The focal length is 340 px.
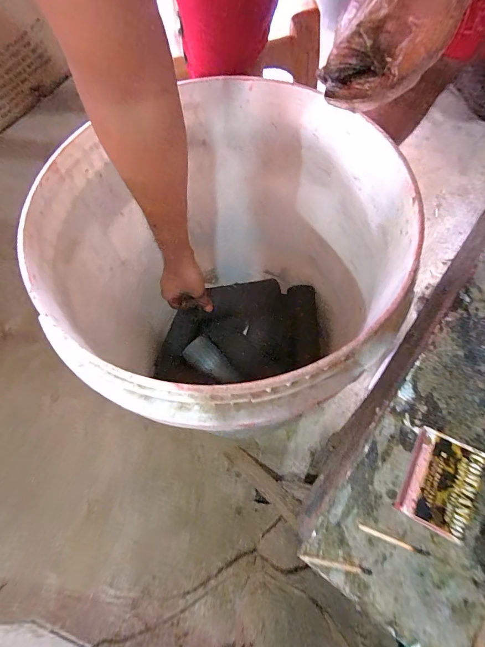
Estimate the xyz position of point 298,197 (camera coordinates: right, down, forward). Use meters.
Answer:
(0.087, -0.195, 0.531)

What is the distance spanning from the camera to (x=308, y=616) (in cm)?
45.1

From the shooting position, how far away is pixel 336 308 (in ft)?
2.101

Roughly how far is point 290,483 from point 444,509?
42.0 cm

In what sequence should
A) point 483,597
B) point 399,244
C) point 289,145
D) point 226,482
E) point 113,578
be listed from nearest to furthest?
point 483,597
point 399,244
point 289,145
point 113,578
point 226,482

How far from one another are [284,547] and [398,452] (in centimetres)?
38.1

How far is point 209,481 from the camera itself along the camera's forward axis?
25.17 inches

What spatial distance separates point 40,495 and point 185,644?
336 millimetres

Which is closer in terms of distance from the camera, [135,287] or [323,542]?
[323,542]

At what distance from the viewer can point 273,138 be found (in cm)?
46.5

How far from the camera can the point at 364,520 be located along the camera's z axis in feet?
0.697

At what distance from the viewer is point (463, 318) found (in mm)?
252

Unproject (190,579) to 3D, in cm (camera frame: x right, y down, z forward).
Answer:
(-8.1, 40.2, 53.8)

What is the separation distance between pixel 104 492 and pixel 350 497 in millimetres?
538

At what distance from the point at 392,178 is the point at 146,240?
14.53 inches

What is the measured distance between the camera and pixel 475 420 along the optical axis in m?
0.231

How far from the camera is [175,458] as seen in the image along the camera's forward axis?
0.665 m

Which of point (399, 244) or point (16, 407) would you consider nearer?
point (399, 244)

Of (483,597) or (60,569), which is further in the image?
(60,569)

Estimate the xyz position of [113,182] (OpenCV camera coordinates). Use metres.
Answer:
(-0.172, -0.188, 0.457)

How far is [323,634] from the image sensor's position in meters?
0.442

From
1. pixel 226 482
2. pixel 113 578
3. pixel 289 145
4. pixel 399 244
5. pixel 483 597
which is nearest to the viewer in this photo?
pixel 483 597

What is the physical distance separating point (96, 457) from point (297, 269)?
20.86 inches
